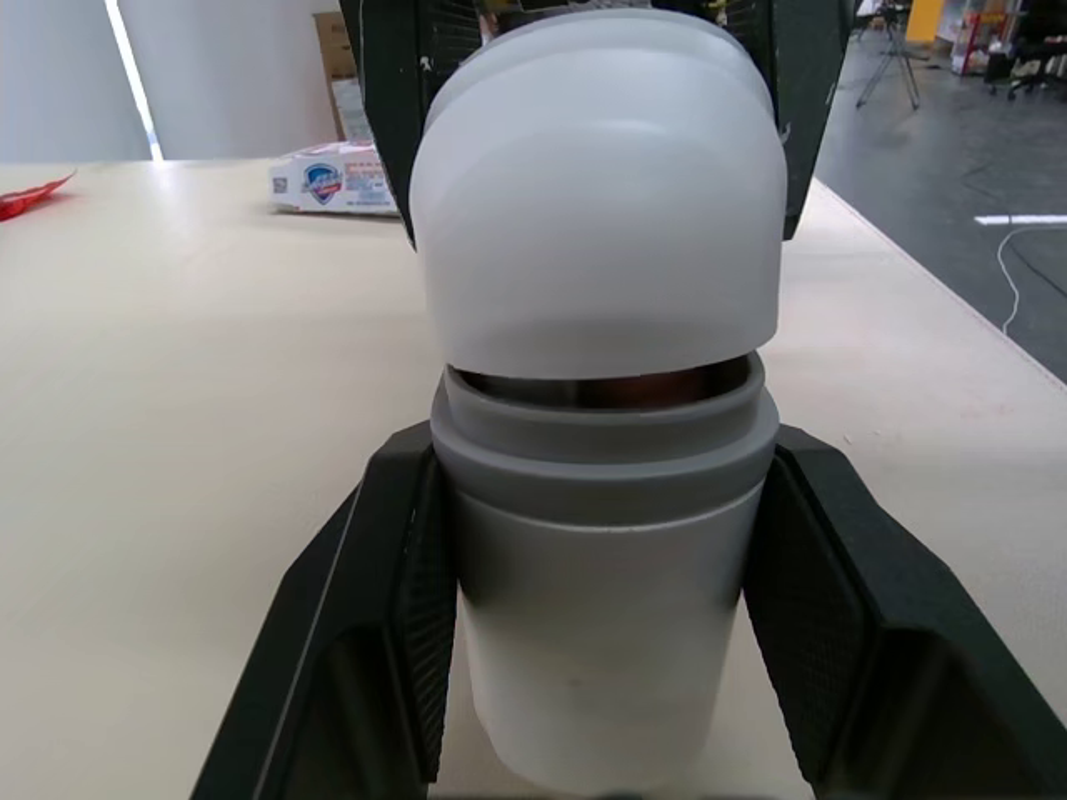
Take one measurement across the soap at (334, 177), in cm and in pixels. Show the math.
Real size ≈ 4.3 cm
Opposite edges: (333, 213), (336, 143)
Size in the image = √((336 − 333)² + (213 − 143)²) = 70 px
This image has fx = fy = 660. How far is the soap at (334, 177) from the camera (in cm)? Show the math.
Distance from the camera = focal length × real size ÷ size in the image = 660 × 4.3 ÷ 70 = 40.5 cm
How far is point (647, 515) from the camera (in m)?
0.07
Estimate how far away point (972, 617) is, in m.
0.06
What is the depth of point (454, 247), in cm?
6.4
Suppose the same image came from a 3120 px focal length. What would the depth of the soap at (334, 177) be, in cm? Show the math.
Distance from the camera = focal length × real size ÷ size in the image = 3120 × 4.3 ÷ 70 = 191.7 cm
